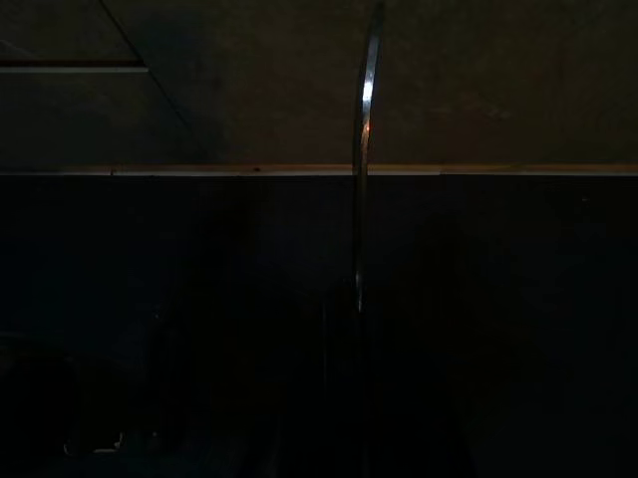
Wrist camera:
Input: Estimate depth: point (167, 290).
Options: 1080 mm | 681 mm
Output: 681 mm
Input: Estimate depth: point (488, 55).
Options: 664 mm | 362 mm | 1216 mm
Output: 362 mm
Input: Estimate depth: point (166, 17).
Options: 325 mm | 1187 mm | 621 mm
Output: 325 mm
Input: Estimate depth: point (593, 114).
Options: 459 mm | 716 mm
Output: 459 mm
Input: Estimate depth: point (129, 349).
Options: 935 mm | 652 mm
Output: 652 mm
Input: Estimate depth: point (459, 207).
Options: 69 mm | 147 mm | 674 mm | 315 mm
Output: 674 mm
